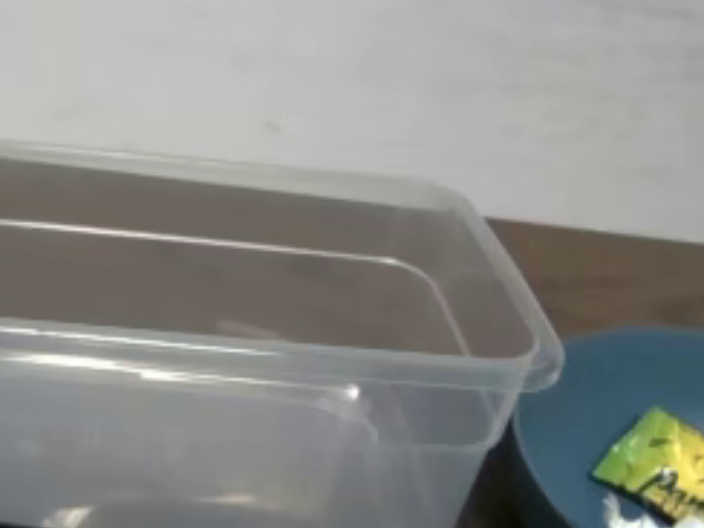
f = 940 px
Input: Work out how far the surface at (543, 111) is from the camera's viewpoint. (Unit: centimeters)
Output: 61.9
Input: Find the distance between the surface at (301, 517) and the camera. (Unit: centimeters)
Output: 30.2
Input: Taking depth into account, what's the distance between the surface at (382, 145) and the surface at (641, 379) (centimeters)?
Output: 24.5
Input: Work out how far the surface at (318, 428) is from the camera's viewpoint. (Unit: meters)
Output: 0.278
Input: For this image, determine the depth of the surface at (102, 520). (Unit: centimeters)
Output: 29.1
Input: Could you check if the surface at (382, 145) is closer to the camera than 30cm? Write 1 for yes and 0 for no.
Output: 0
